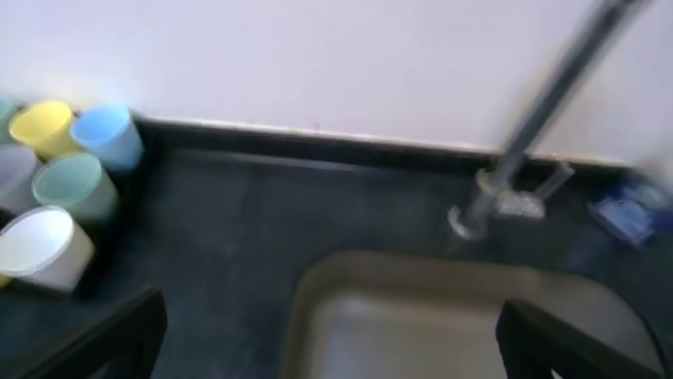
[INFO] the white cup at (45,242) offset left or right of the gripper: 32 centimetres left
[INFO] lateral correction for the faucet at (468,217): right
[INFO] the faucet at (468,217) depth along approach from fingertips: 31 centimetres
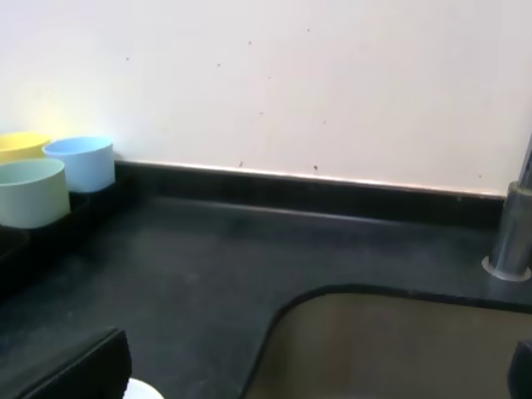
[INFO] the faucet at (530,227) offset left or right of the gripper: 19 centimetres right
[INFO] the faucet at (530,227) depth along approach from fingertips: 26 centimetres
